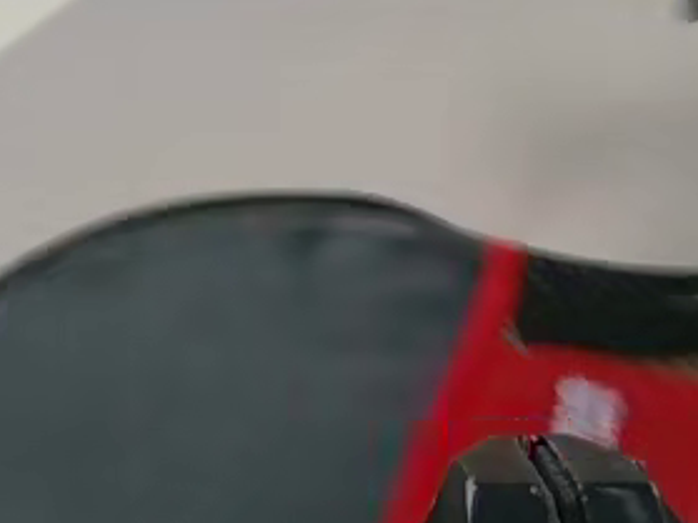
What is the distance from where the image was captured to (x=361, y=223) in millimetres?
338

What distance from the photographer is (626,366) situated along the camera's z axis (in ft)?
0.829

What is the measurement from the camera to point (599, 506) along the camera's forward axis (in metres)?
0.074

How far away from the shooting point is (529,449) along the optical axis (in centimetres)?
8.7

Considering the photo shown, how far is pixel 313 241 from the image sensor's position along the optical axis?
335mm
